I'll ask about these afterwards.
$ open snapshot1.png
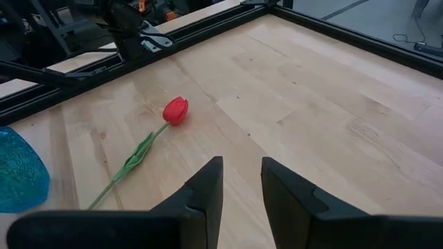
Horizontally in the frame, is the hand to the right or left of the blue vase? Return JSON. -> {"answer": "right"}
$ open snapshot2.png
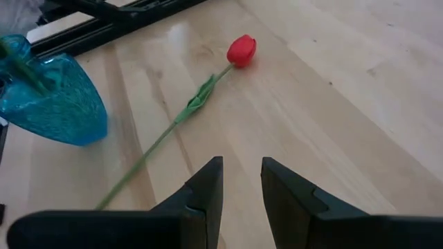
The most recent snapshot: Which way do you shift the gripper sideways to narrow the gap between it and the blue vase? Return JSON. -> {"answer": "left"}
